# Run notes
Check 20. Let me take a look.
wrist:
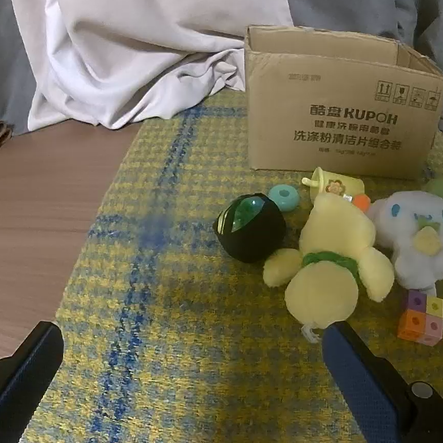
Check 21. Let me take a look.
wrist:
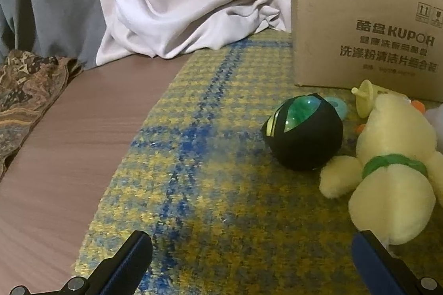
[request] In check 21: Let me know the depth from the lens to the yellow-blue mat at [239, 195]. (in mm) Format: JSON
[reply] {"answer_mm": 192}
